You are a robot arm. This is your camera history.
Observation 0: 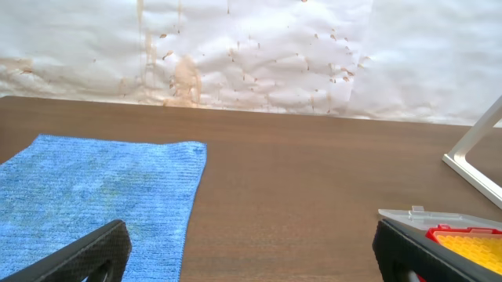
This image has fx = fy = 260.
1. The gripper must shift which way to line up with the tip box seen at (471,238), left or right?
right
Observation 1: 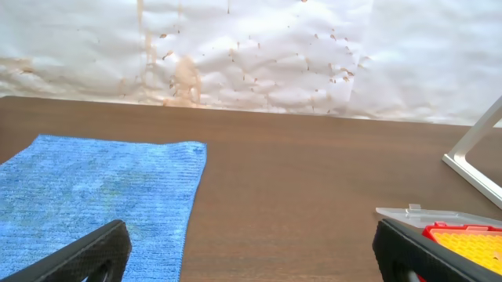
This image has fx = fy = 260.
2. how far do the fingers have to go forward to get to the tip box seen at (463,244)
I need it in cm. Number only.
11.6
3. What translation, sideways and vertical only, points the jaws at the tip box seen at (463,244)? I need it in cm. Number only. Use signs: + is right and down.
[+20.2, +12.3]
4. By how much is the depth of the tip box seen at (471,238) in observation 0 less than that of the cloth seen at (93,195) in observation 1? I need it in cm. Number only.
8.5
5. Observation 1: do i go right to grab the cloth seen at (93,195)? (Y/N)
N
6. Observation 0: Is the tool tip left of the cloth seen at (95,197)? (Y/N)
N
